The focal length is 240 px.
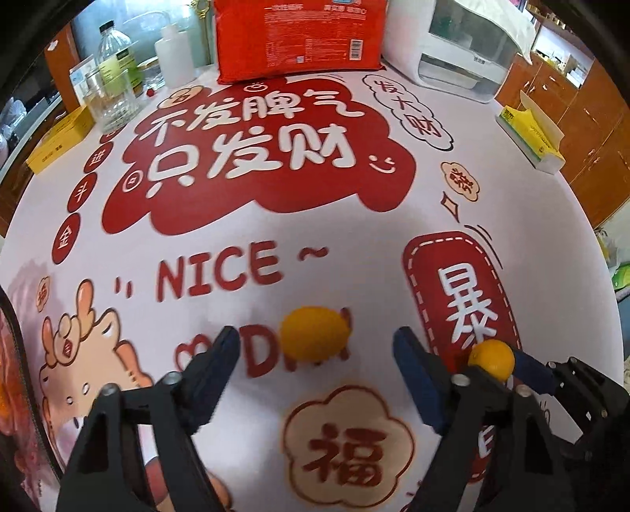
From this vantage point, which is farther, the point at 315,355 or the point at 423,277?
the point at 423,277

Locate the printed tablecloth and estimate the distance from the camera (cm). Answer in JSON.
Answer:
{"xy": [354, 244], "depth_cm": 17.0}

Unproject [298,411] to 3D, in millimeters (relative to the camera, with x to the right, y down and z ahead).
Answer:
(-9, 84, 123)

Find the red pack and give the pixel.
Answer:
(299, 38)

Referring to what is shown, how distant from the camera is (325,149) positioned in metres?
0.212

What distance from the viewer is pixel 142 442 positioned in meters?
0.100

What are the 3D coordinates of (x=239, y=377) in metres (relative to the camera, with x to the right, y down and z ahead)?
(-0.044, 0.066, 0.129)

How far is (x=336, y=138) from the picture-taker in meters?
0.221

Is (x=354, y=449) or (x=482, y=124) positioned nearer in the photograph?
(x=354, y=449)

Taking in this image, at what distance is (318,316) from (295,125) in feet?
0.675

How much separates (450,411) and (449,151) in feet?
0.921

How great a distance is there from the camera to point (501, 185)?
22.2 centimetres

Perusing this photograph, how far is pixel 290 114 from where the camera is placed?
0.777ft

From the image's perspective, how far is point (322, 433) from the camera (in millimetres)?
118

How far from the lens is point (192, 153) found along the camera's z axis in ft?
0.668

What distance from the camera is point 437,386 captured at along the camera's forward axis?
69 millimetres

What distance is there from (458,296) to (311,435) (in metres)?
0.140

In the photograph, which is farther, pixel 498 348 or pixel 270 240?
pixel 270 240
